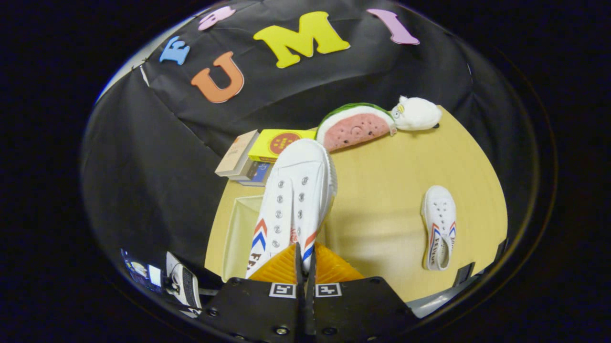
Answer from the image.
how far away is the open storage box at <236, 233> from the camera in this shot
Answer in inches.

Depth: 13.3 in.

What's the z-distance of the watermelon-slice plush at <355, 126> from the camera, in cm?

46.3 cm, roughly.

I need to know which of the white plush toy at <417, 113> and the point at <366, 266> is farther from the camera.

The farther one is the white plush toy at <417, 113>.

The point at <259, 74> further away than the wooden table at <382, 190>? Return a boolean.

True

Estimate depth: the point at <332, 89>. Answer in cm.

It's roughly 62.2 cm from the lens.

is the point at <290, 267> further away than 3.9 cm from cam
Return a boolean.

True

